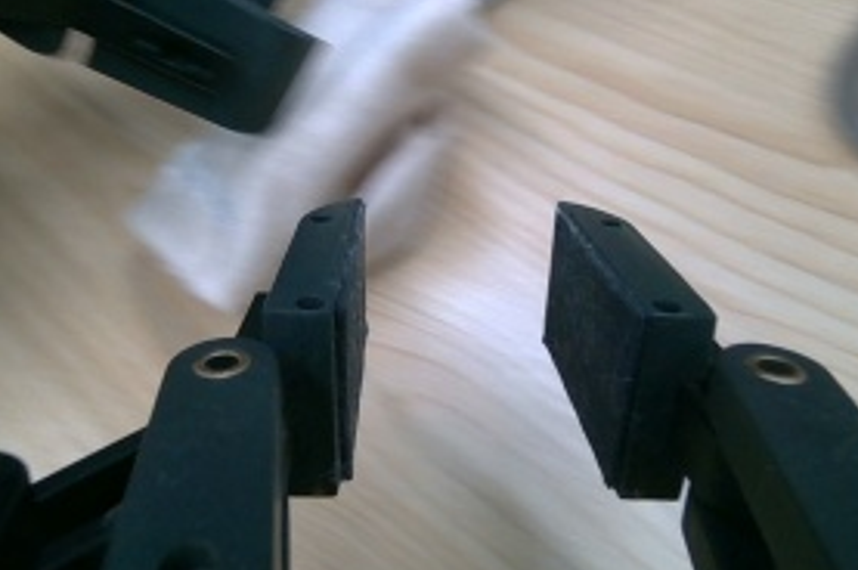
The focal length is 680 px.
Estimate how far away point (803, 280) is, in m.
0.15
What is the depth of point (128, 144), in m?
0.20
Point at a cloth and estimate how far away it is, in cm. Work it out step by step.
Position in the image: (357, 140)
Opposite edges: (200, 297), (475, 3)
Span in the image = sqrt((475 - 200)**2 + (297 - 3)**2) = 403 px
Real span ~ 8.9 cm
Distance = focal length * real span / span in the image = 680 * 8.9 / 403 = 15.0 cm
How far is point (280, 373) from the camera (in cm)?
7.2
